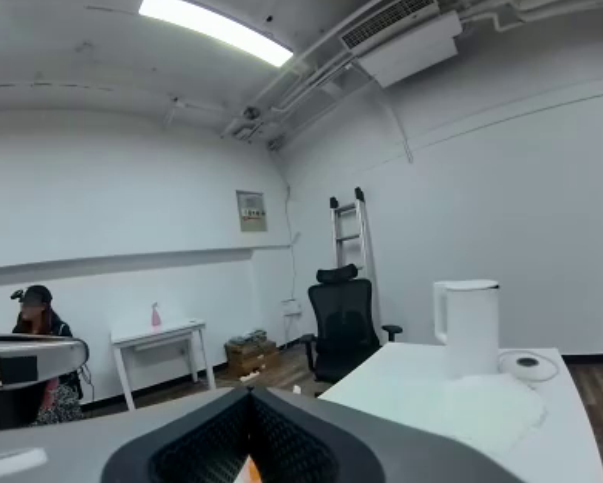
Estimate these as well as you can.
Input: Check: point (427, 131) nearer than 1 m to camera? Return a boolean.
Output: false
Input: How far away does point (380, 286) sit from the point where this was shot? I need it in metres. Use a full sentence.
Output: The distance between the lens and point (380, 286) is 2.31 m.
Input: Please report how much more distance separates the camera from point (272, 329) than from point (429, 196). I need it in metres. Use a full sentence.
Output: The camera's distance to point (272, 329) is greater than its distance to point (429, 196) by 0.60 m.
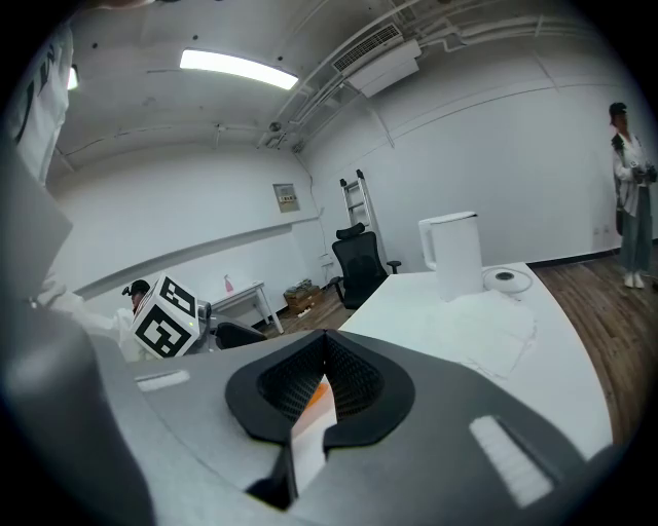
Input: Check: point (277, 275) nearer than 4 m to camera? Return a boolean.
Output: true
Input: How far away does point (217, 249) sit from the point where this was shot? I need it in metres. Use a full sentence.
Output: The distance between the lens and point (217, 249) is 1.72 m.
